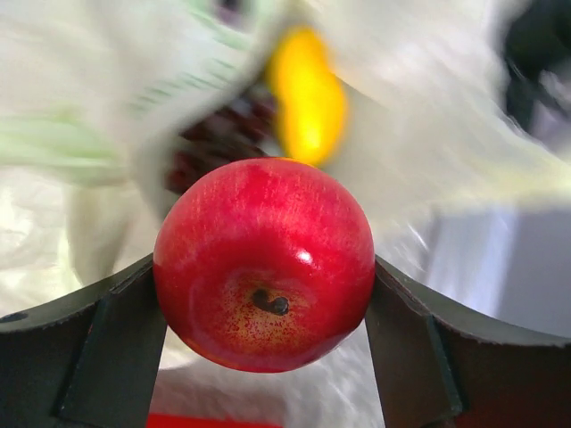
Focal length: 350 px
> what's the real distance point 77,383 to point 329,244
I'd say 0.071m.
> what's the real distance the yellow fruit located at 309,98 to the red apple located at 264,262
I'd say 0.208m.
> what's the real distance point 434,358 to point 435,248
I'd say 0.318m.
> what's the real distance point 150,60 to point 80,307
I'd say 0.274m.
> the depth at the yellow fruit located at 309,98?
That's 0.277m.
